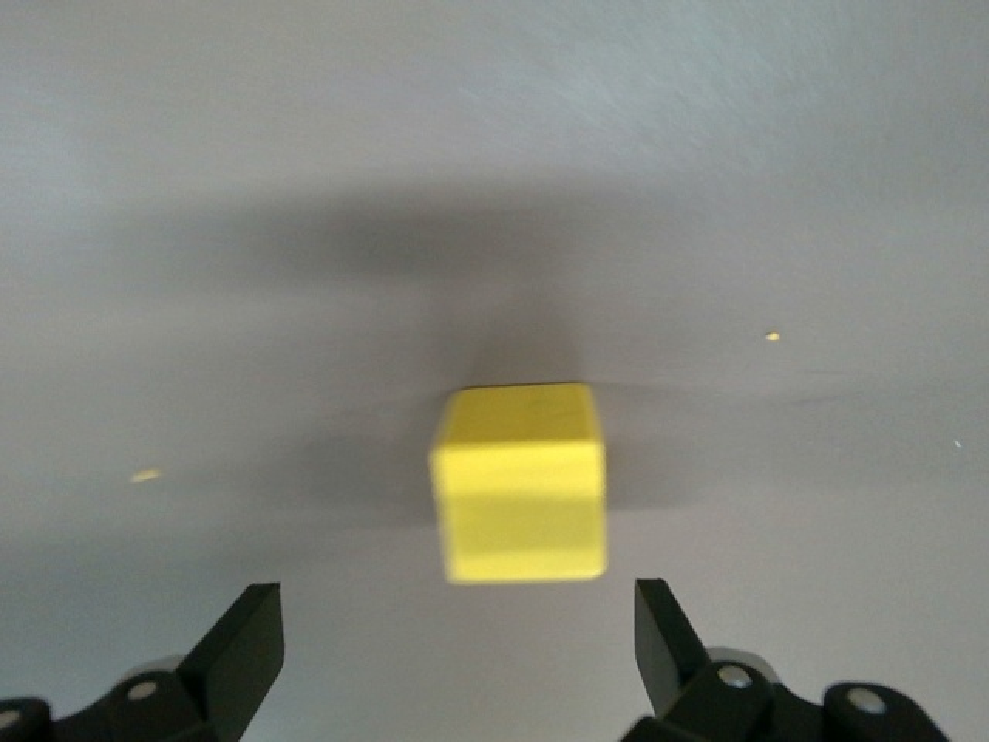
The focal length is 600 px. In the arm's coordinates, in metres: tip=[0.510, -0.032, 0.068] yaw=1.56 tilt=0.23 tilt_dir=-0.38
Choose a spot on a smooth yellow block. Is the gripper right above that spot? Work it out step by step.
Smooth yellow block: at (516, 459)
Going straight down, the gripper lands at: (471, 529)
Gap right in the picture ≈ 0.015 m
Gap up in the picture ≈ 0.025 m
Picture right, in the arm's axes = (cos(yaw), sin(yaw)) = (cos(1.56), sin(1.56)) = (0.011, 1.000)
Picture up, in the arm's axes = (-sin(yaw), cos(yaw)) = (-1.000, 0.011)
Move = gap right · picture right + gap up · picture up = 0.015 · (0.011, 1.000) + 0.025 · (-1.000, 0.011) = (-0.025, 0.015) m
Target = tip + move = (0.510, -0.032) + (-0.025, 0.015) = (0.485, -0.017) m
Distance to move = √((-0.025)² + 0.015²) = 0.029 m
Lined up (within 0.02 m)? 0.029 ≥ 0.02, so no
